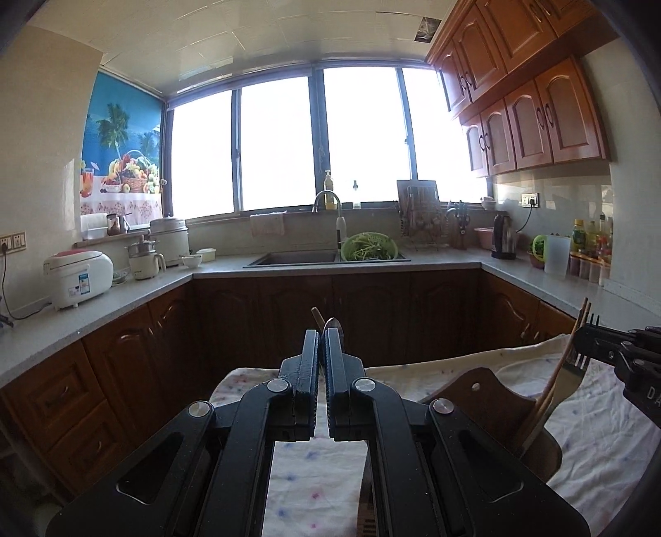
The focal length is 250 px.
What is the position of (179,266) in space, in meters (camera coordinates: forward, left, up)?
(1.362, 0.820, 0.029)

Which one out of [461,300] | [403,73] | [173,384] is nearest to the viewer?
[173,384]

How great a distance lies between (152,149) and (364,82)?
1782mm

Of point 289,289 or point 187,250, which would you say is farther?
point 187,250

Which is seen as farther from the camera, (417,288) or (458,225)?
(458,225)

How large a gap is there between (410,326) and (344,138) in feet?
4.47

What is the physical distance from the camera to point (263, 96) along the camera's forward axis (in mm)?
1664

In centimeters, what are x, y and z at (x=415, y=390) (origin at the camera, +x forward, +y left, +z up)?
(35.6, -15.6, -19.2)

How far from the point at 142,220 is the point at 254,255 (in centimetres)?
94.8

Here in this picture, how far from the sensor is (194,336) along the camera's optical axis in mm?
1186

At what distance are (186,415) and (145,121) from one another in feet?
7.51

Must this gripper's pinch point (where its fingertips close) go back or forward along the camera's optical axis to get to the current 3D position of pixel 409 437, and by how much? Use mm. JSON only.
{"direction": "back", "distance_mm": 77}

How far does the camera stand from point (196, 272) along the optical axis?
1.20m

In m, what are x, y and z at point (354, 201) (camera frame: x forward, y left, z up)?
(1.648, -0.244, 0.461)

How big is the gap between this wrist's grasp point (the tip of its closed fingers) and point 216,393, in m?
0.35

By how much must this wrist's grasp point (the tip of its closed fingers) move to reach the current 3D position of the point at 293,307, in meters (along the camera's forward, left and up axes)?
(1.044, 0.111, -0.134)

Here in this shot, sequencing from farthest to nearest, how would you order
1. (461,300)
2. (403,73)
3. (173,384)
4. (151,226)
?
(403,73)
(151,226)
(461,300)
(173,384)

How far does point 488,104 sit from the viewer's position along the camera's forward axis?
0.98 meters

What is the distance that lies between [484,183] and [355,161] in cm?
103.2

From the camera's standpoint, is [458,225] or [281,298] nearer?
[281,298]

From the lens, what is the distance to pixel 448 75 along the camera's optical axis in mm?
1191

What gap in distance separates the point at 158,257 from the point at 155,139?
1.23 m

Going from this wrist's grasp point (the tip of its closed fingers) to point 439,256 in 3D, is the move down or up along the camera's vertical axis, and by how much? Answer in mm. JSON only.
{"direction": "up", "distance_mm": 109}

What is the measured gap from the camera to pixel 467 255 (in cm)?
118.1

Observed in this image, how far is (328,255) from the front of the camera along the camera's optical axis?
1499 mm

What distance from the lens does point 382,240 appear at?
1360 millimetres

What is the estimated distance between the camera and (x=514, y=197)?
1326 mm
